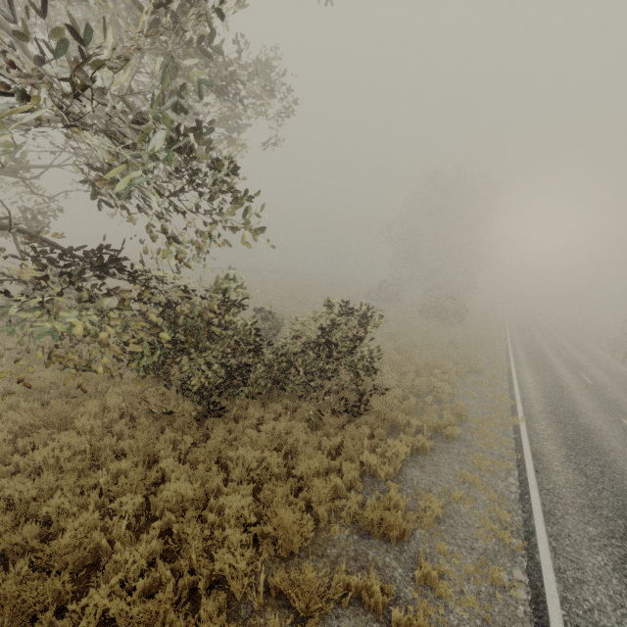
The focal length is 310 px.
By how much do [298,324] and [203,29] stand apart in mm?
7134

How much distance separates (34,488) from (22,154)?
784 centimetres

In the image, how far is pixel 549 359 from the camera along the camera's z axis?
70.3 feet

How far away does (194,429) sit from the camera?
7680 mm

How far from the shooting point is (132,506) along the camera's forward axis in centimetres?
548

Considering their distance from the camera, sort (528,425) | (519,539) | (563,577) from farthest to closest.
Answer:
(528,425), (519,539), (563,577)

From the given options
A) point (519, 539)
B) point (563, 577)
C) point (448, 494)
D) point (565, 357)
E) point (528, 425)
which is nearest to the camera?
point (563, 577)

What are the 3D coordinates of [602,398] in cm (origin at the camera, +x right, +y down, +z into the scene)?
(1354, 398, 1471)

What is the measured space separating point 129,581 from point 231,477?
8.14ft

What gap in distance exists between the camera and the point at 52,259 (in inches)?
222

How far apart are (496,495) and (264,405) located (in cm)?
657

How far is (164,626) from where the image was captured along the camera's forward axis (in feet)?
13.0

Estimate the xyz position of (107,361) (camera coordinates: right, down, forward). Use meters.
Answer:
(-3.18, 0.73, 4.83)

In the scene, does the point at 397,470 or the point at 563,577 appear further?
the point at 397,470

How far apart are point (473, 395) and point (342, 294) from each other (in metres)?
26.7

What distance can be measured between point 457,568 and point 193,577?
4283 millimetres

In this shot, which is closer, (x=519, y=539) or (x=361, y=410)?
(x=519, y=539)

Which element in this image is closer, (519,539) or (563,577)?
(563,577)

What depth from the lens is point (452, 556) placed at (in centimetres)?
549

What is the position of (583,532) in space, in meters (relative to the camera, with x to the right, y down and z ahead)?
(5.41, 4.39, 6.28)

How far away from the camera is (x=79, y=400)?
322 inches

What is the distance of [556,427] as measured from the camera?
10.9 meters
